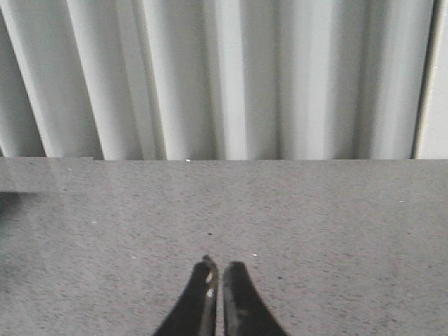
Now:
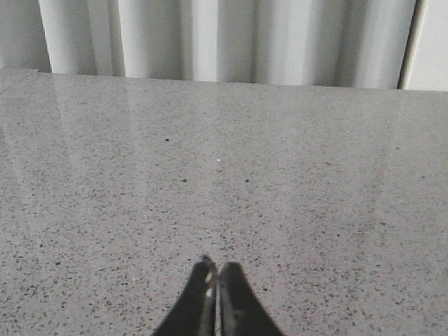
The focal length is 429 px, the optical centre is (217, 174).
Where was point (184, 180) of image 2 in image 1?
hidden
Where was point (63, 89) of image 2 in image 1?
[117, 179]
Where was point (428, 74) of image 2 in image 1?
[438, 143]
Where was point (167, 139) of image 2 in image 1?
[210, 233]
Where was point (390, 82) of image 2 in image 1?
[404, 152]
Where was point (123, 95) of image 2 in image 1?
[168, 182]
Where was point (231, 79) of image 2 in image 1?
[260, 156]
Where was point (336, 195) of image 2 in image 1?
[356, 288]
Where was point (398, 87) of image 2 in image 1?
[411, 156]
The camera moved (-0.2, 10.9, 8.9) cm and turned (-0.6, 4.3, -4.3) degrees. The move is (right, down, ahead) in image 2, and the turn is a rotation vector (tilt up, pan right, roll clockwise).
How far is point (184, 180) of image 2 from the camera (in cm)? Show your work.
Same point in image 1: hidden, so can't triangulate
Depth by eye: about 41.1 cm
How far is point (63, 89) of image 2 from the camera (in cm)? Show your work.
Same point in image 1: (117, 179)
Lens distortion: small
With the camera's turn undone = (117, 179) rotated by (0.6, -4.3, 4.3) degrees = (82, 166)
Parallax in y = 166 - 89 = 77 px
Pixels from centre = 166 - 174 = -8 px
Depth = (focal length * move down - pixels from centre * move ahead) / parallax = (429 * 10.9 - (-8) * 8.9) / 77 = (4676.1 - (-71.2)) / 77 = 4747.3 / 77 = 61.7 cm
